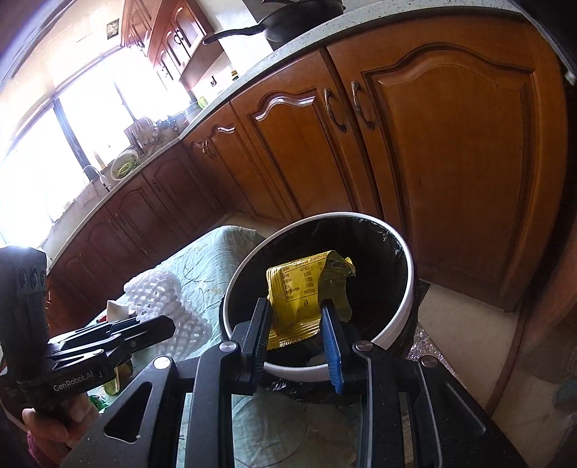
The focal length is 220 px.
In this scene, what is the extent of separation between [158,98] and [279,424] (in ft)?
8.265

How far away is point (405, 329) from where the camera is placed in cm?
16.2

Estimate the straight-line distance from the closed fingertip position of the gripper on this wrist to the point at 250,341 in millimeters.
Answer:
46

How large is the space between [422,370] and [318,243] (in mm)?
244

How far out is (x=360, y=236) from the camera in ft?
0.883

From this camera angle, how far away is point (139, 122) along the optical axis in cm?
132.3

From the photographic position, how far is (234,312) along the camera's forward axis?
23.3 centimetres

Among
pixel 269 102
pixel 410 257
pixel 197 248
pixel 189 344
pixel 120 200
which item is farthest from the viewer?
pixel 120 200

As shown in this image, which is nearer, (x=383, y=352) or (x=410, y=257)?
(x=383, y=352)

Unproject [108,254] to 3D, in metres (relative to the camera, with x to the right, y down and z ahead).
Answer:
(-1.306, 0.055, 1.178)

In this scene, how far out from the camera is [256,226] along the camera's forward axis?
4.386 feet

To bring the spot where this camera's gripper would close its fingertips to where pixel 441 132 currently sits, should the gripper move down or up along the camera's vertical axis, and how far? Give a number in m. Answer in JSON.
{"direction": "up", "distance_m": 0.245}

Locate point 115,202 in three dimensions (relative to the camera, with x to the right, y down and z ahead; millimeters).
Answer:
(-1206, -304, 1140)

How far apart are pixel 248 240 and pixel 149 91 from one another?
2.266 m

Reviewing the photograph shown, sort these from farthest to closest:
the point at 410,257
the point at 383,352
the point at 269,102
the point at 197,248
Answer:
the point at 269,102 > the point at 197,248 > the point at 410,257 > the point at 383,352

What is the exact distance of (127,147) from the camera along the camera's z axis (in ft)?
4.686

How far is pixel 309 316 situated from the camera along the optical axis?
0.115 m

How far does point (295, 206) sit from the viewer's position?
2.886 ft

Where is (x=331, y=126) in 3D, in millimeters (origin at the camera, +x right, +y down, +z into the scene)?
(92, -289, 472)

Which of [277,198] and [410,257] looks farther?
[277,198]

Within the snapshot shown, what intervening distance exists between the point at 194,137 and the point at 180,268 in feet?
3.370

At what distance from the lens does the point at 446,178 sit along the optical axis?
0.355 metres

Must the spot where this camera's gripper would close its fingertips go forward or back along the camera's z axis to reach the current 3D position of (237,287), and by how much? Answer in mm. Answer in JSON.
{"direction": "forward", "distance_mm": 129}

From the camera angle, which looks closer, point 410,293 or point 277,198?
point 410,293

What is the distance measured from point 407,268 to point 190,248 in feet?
1.430

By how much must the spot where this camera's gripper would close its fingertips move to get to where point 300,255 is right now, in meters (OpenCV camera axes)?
(0.009, -0.025, 0.179)

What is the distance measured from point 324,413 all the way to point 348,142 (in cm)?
52.3
